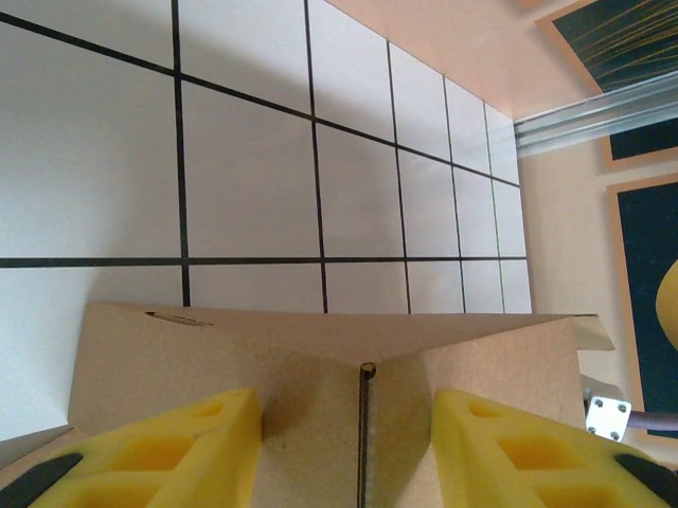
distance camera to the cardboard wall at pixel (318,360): 85 mm
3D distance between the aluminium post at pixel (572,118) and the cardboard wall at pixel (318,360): 601 mm
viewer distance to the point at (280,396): 91 mm
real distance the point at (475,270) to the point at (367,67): 240 mm
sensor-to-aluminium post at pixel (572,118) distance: 553 mm
